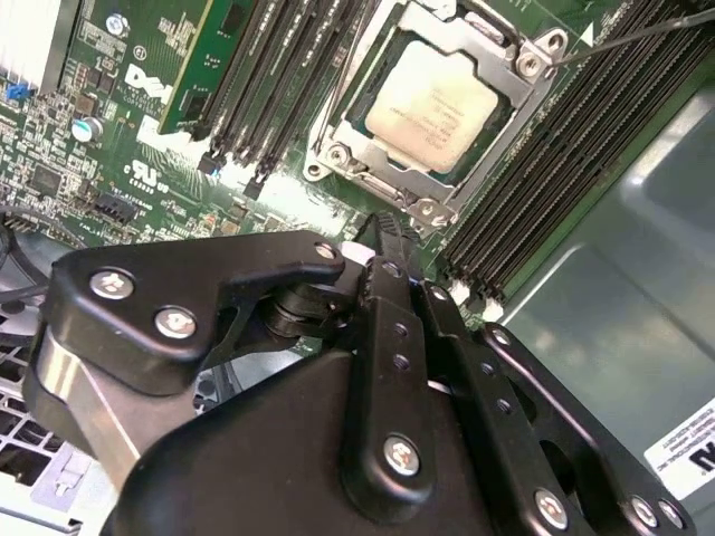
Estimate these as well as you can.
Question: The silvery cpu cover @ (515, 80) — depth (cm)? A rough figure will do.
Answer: 17 cm

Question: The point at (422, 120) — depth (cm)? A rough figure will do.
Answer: 18 cm

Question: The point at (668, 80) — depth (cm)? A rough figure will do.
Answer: 18 cm

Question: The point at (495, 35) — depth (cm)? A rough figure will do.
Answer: 17 cm

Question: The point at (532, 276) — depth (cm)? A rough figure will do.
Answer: 22 cm

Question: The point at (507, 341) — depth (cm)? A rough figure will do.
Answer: 12 cm

